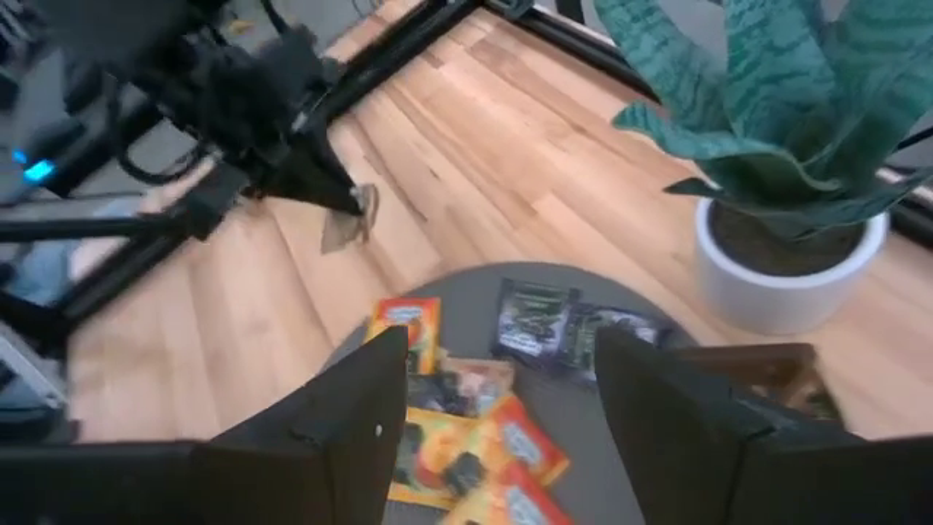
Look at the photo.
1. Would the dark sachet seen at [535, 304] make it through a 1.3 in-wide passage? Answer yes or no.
no
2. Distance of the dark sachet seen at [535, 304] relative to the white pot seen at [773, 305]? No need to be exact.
approximately 17 cm
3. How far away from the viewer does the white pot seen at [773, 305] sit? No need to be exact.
approximately 28 cm
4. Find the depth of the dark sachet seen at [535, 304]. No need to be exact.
approximately 39 cm
